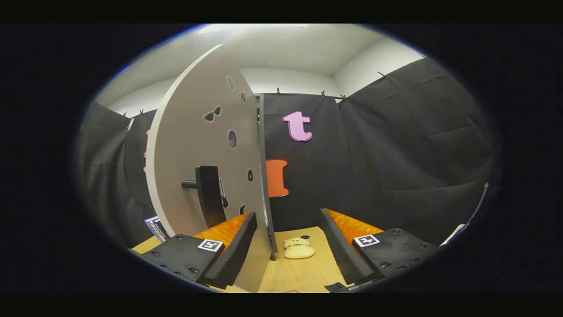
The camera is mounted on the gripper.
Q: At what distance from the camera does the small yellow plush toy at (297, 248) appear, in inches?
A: 24.1 inches
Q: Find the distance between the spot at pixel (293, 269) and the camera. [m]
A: 0.479 metres
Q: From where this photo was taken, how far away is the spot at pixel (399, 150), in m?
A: 0.707 metres
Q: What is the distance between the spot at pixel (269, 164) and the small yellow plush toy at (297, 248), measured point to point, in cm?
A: 61.9 centimetres
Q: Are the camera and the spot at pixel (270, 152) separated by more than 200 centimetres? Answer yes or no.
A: no
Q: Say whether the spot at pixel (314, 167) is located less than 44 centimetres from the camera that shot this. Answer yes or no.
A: no
